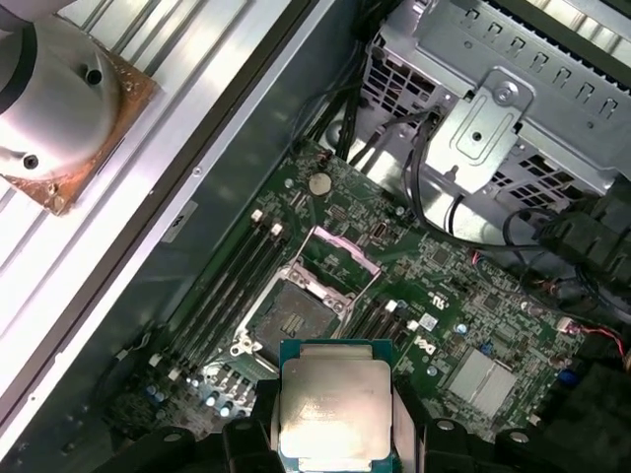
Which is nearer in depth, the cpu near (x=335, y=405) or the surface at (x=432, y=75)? cpu near (x=335, y=405)
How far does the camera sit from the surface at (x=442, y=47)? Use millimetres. 270
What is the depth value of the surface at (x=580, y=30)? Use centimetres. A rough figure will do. 38
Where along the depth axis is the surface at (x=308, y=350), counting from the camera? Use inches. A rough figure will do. 6
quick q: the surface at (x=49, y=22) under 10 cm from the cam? No.
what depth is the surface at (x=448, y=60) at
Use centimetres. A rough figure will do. 27
